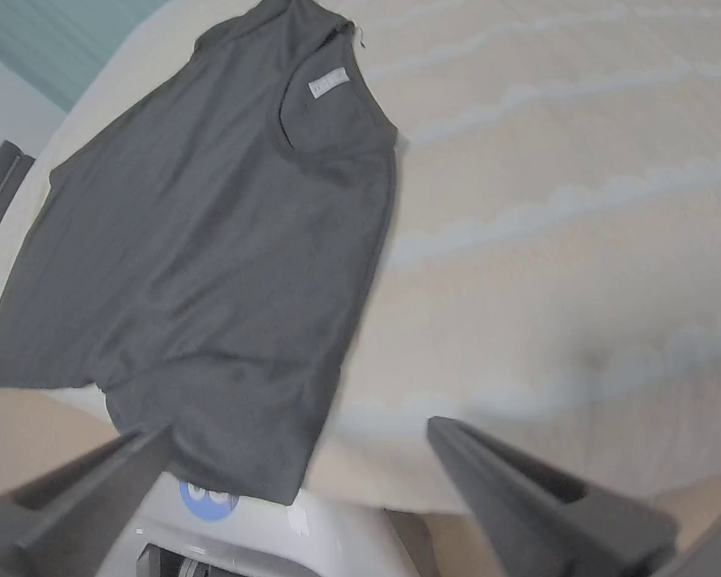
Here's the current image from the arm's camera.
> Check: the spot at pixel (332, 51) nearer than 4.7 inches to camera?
no
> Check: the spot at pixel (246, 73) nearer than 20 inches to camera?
yes
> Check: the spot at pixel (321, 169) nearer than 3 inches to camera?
no
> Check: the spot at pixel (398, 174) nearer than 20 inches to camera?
yes
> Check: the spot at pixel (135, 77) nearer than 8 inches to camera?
no
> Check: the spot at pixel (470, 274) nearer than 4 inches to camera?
no
